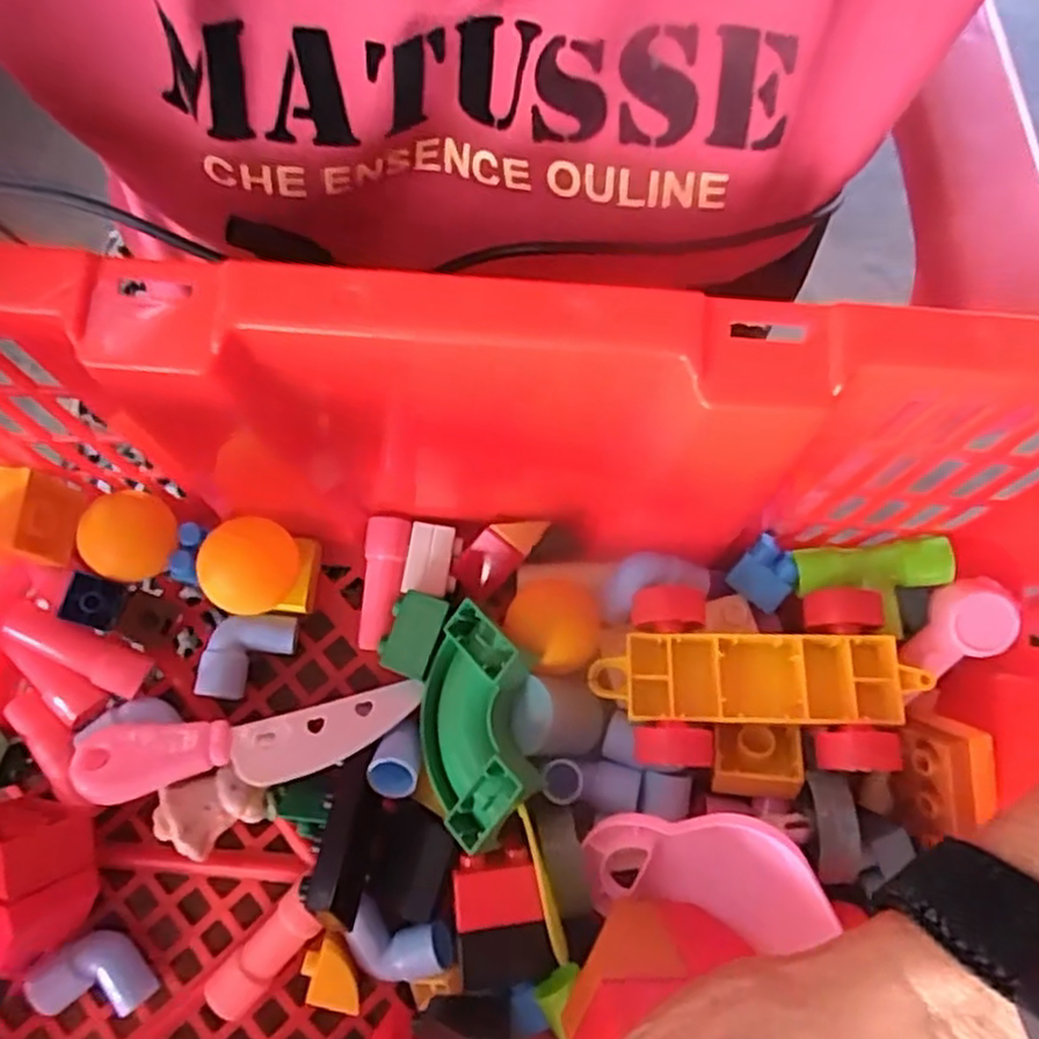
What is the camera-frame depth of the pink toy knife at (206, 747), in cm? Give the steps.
Opposite edges: (69, 769), (409, 715)
Real size parallel to the image plane ≈ 13.1 cm
Size in the image = sqrt((409 - 69)^2 + (769 - 715)^2) = 344 px
Focal length ≈ 790 px
Distance from the camera = focal length * real size / size in the image = 790 * 13.1 / 344 = 30.1 cm
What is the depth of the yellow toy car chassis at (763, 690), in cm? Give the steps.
Opposite edges: (587, 677), (931, 677)
Real size parallel to the image plane ≈ 12.7 cm
Size in the image = 931 - 587 = 344 px
Distance from the camera = focal length * real size / size in the image = 790 * 12.7 / 344 = 29.2 cm
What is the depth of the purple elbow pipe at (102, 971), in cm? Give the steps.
Opposite edges: (23, 982), (159, 982)
Real size parallel to the image plane ≈ 5.1 cm
Size in the image = 159 - 23 = 136 px
Distance from the camera = focal length * real size / size in the image = 790 * 5.1 / 136 = 29.6 cm
